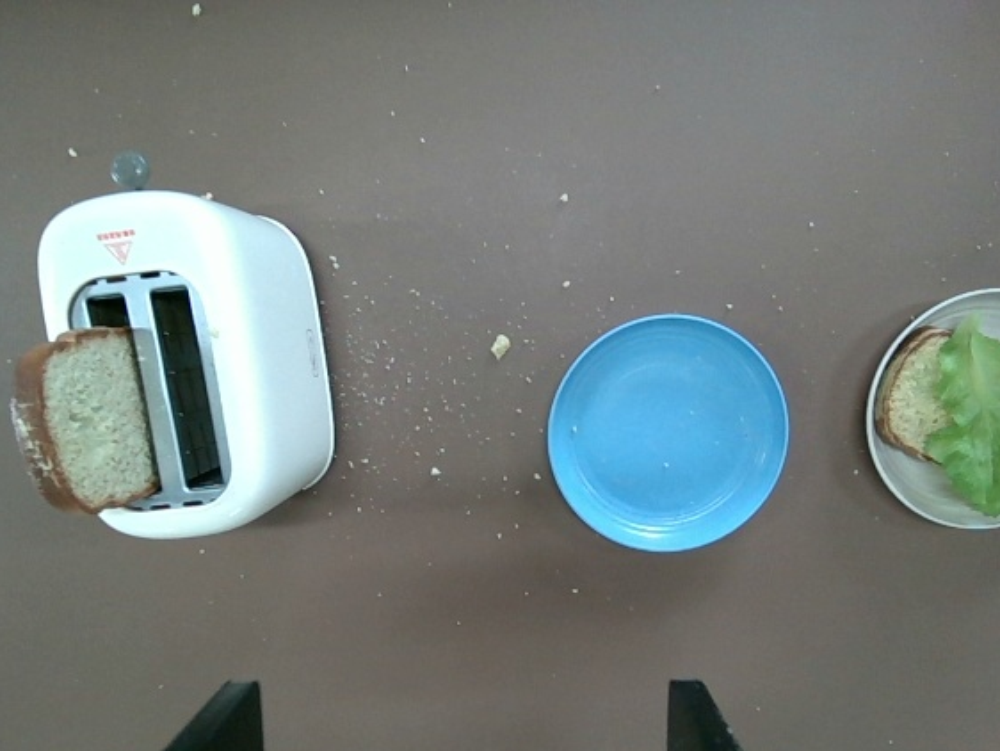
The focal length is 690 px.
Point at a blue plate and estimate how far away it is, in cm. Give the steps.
Position in the image: (669, 426)
Endpoints: (548, 433), (787, 433)
Size in pixels = 787 - 548 = 239 px
Actual size: about 19.4 cm
Depth = focal length * actual size / size in pixels = 690 * 19.4 / 239 = 56.0 cm
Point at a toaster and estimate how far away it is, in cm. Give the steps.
Position in the image: (210, 283)
Endpoints: (160, 191), (217, 531)
Size in pixels = sqrt((217 - 160)^2 + (531 - 191)^2) = 345 px
Actual size: about 21.4 cm
Depth = focal length * actual size / size in pixels = 690 * 21.4 / 345 = 42.8 cm
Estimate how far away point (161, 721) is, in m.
0.646
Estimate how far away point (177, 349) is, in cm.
43.8
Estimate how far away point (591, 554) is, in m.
0.606
